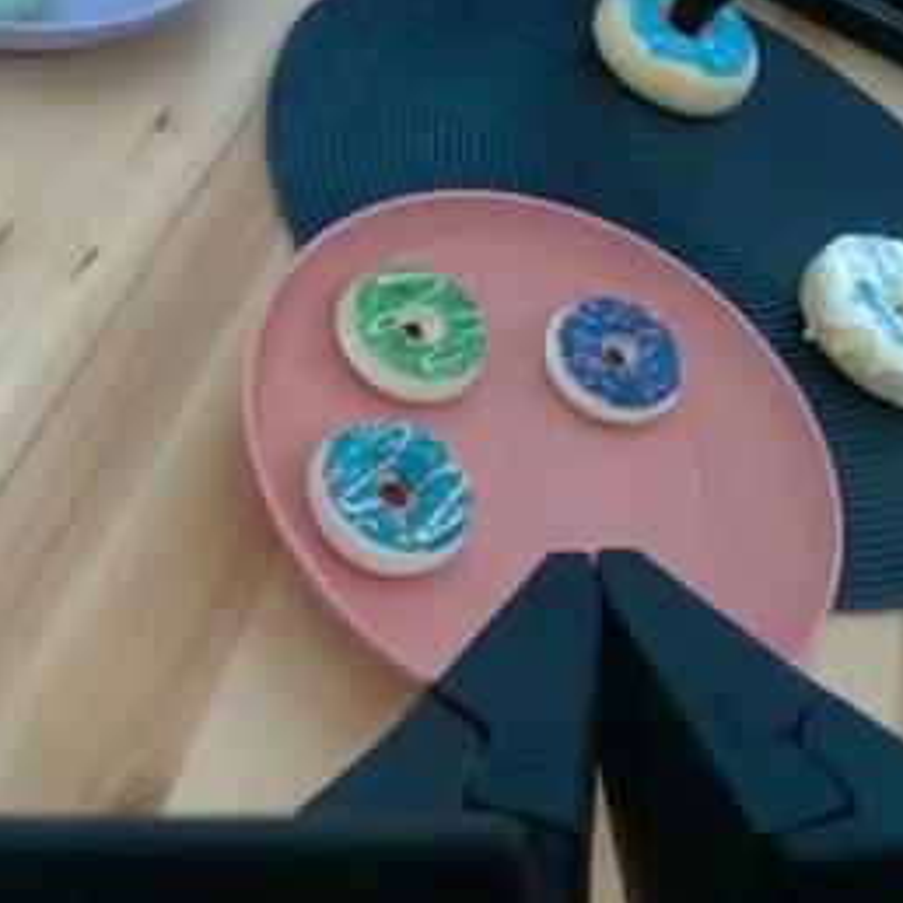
[request] Taking depth into account, what's the distance between the blue donut at 617,351 and the pink plate at 705,488?
[reply] 5.6 cm
[request] For my lab report, what is the width of the green donut at 414,316?
[reply] 4.4 cm
[request] Depth of the blue donut at 617,351 from the viewer?
[reply] 39.6 cm
